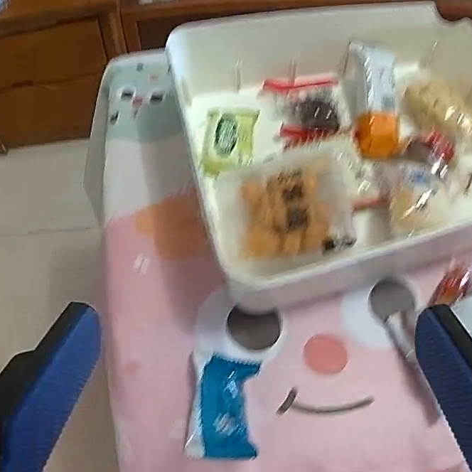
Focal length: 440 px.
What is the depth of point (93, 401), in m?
0.836
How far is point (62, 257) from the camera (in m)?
1.020
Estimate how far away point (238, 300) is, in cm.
29.1
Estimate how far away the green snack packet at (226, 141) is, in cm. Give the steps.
True size ≈ 4.2 cm
Endpoints: (205, 138), (253, 145)
Size in pixels = √((253 - 205)² + (145 - 138)²) = 49 px
Depth = focal length × true size / size in pixels = 440 × 4.2 / 49 = 37.7 cm
